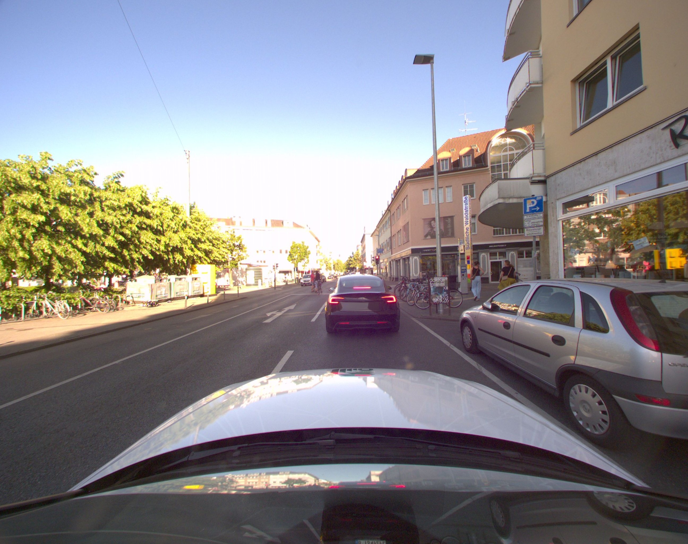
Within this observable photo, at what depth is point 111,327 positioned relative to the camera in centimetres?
859

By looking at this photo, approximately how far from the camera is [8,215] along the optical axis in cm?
995

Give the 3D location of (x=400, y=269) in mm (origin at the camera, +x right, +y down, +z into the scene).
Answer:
(6984, -143, 35096)

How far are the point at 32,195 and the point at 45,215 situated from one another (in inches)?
31.5

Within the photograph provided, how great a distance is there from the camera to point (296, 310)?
1079cm

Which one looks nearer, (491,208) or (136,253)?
(491,208)

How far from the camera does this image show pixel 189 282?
56.8 feet

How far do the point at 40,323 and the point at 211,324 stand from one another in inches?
275

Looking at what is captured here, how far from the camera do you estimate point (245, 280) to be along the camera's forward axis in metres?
43.0

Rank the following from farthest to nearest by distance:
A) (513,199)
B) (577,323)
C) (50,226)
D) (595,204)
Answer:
1. (50,226)
2. (513,199)
3. (595,204)
4. (577,323)

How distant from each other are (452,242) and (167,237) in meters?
23.9

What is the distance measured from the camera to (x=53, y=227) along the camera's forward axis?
10.9 m

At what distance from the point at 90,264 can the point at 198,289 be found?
6.14 m

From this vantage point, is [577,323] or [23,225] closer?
[577,323]

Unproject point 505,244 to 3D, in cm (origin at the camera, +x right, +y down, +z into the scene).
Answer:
(1470, -238, 2411)

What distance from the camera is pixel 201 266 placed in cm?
1967

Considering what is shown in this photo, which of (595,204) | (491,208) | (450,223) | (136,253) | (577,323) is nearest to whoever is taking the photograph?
(577,323)

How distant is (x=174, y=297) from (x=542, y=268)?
1963 cm

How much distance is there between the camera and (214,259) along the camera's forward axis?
21.2m

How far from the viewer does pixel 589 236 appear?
26.9 ft

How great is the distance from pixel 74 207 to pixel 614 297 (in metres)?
18.9

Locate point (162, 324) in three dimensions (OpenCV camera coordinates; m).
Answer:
(-6.60, 1.91, 9.13)

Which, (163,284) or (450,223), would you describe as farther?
(450,223)
